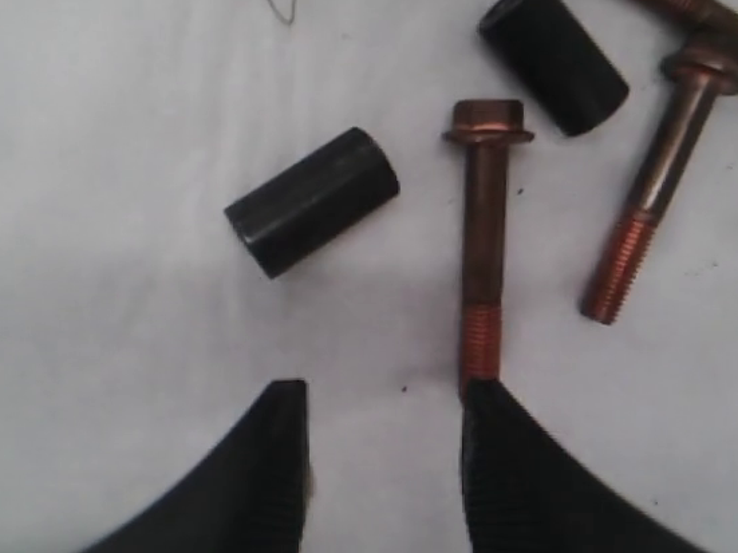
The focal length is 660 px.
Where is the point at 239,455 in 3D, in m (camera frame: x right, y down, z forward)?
(-0.017, 0.024, 0.089)

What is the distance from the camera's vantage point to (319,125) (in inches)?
5.84

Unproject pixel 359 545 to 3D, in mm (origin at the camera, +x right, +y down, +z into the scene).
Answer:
(-2, 65, 164)

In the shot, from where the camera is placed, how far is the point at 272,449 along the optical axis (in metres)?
0.091

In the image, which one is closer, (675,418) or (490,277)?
(490,277)

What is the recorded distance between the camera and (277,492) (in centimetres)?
9.1

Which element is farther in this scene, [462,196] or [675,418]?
[675,418]

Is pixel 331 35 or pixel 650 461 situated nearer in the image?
pixel 331 35

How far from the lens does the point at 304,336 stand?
154 mm

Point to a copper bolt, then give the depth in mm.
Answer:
(484, 244), 153 mm

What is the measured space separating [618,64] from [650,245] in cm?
4.7

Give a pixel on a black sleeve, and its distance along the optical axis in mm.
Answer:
[314, 201], 136 mm

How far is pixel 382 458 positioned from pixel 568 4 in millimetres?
120

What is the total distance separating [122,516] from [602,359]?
12.1cm

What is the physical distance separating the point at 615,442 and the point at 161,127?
0.455 ft

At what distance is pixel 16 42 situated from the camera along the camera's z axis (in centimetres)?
13.2

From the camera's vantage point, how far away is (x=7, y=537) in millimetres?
144

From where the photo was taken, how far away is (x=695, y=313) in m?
0.180

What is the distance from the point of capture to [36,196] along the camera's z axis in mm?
136
